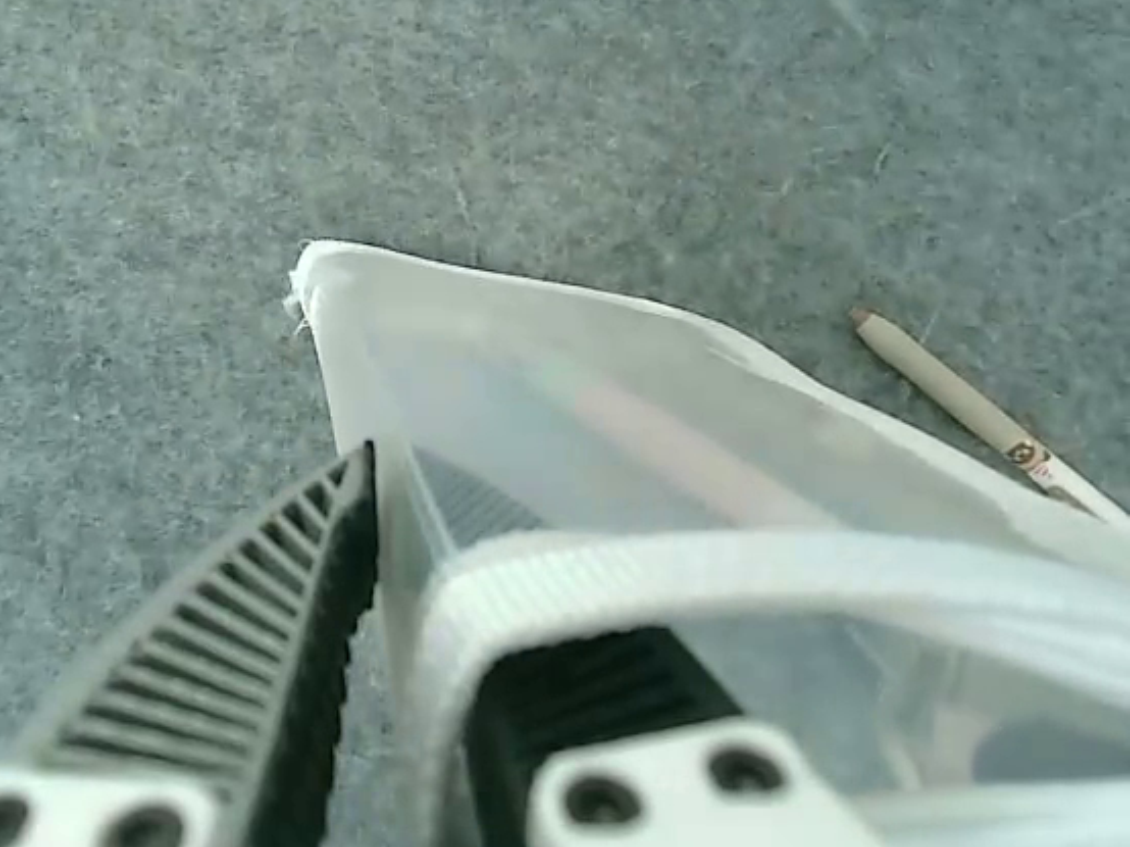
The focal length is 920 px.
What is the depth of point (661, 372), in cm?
26.7
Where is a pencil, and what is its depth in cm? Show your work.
Pixel: (967, 413)
Edge pixels: (852, 312), (1108, 521)
Size in pixels = sqrt((1108 - 852)^2 + (521 - 312)^2) = 330 px
Real size: about 9.9 cm
Distance from the camera = focal length * real size / size in pixels = 920 * 9.9 / 330 = 27.6 cm
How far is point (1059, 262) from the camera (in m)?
0.296
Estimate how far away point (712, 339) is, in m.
0.281
